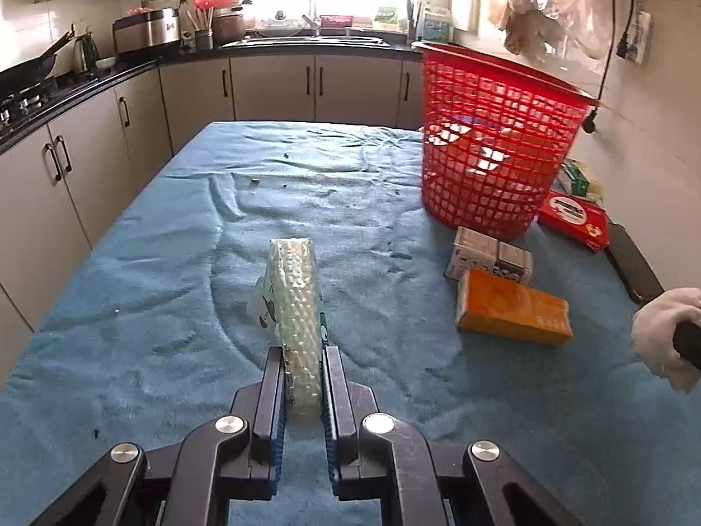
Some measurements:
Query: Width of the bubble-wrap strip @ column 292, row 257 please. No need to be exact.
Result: I'd put it at 13 millimeters.
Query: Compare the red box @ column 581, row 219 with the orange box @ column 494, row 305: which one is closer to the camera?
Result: The orange box sits closer.
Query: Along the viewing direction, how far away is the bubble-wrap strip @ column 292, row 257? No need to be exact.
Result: It's 133 millimeters away.
